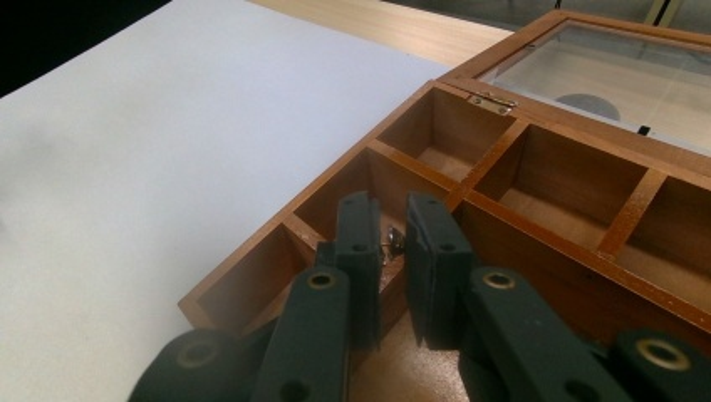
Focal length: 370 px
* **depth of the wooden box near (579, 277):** 15.0 cm.
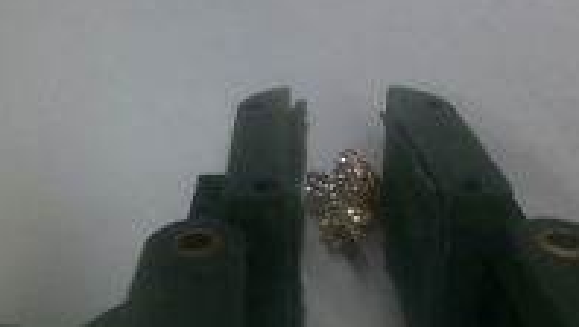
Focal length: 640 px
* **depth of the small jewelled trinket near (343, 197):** 9.5 cm.
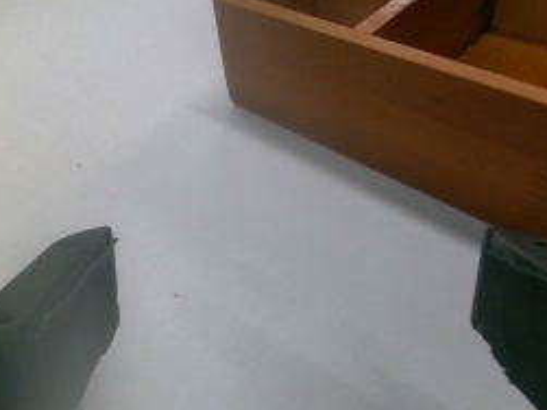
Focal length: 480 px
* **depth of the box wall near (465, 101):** 14.4 cm.
